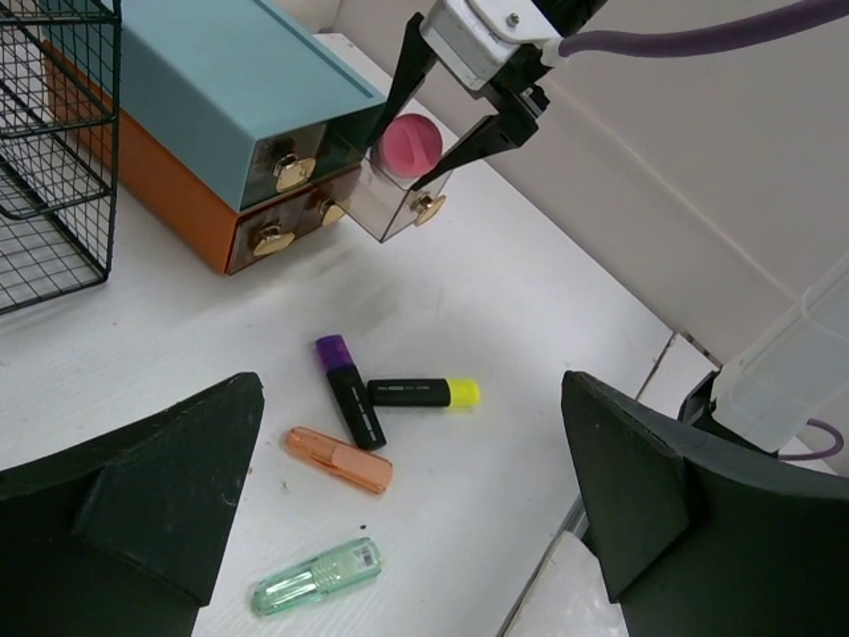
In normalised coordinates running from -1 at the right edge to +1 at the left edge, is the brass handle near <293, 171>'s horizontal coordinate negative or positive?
positive
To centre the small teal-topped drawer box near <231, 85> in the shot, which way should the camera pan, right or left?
left
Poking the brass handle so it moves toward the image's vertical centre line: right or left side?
left
